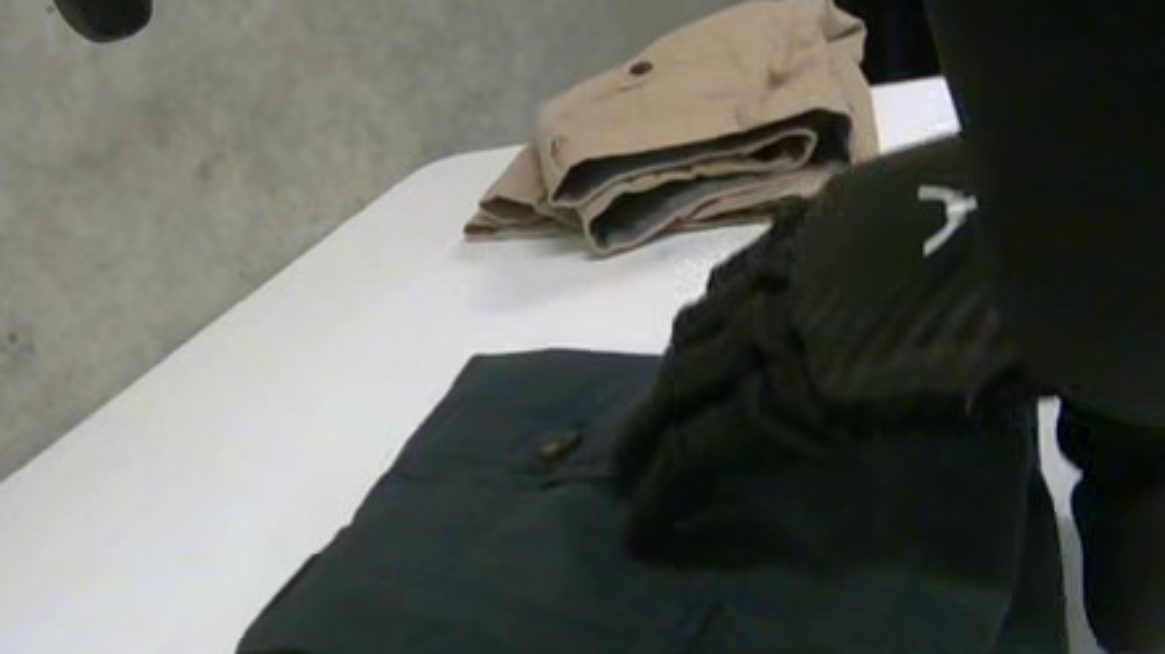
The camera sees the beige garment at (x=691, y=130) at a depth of 61.7 cm.
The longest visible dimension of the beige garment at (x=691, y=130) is 24.6 cm.
